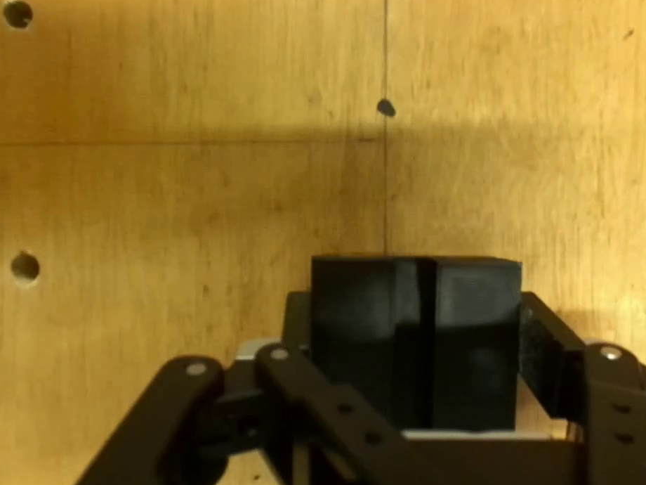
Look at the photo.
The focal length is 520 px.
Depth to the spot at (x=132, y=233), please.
16.9 cm

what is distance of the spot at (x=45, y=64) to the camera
16.5 cm

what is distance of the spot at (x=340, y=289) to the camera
14.4 cm

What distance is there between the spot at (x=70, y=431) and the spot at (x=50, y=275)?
5.4 cm

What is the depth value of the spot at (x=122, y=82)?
16.6 cm

